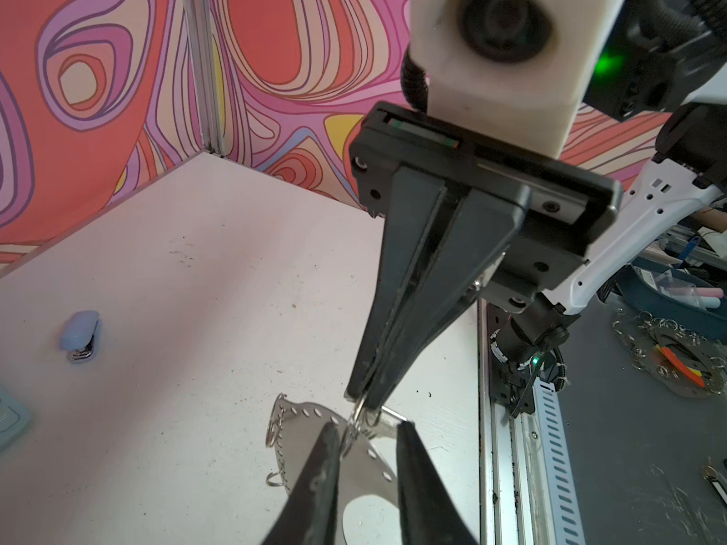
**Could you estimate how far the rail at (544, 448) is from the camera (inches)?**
approx. 17.2 in

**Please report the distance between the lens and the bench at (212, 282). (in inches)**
approx. 20.1 in

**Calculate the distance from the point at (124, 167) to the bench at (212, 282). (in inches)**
approx. 12.4 in

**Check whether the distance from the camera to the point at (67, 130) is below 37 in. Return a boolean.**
true

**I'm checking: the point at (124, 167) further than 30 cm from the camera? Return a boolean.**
true

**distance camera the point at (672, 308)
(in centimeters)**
approx. 65.7 cm

